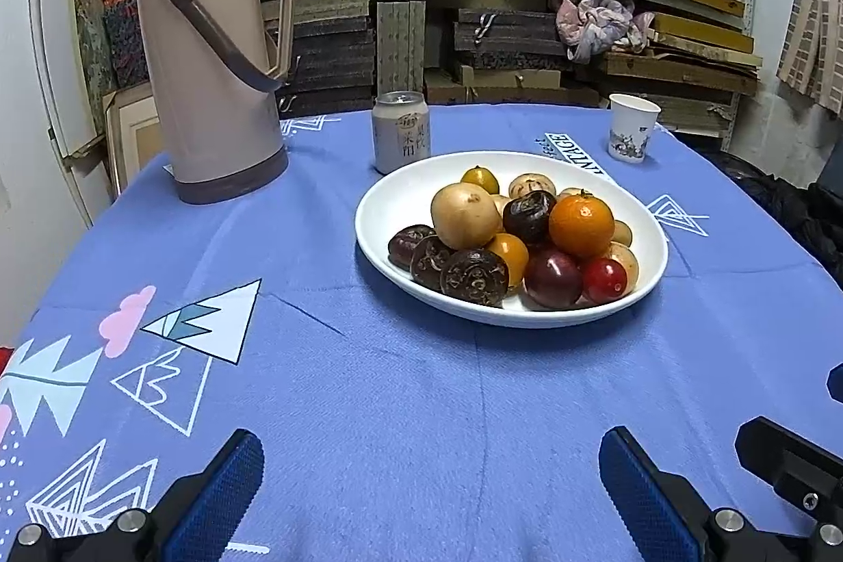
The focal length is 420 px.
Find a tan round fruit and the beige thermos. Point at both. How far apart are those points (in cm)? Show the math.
Tan round fruit: pixel (465, 215), depth ≈ 25.6 cm
Beige thermos: pixel (212, 53), depth ≈ 33.6 cm
Gap across the image ≈ 33.0 cm
Depth gap = 33.6 − 25.6 = 8.0 cm
Total distance = √(gap across the image² + depth gap²) = √(33.0² + 8.0²) = 34.0 cm
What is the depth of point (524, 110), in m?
0.651
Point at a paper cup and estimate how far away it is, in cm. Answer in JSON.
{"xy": [633, 126], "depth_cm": 46.9}
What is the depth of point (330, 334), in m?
0.283
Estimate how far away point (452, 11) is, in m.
1.188
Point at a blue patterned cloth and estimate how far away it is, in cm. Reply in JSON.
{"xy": [404, 396], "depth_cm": 24.5}
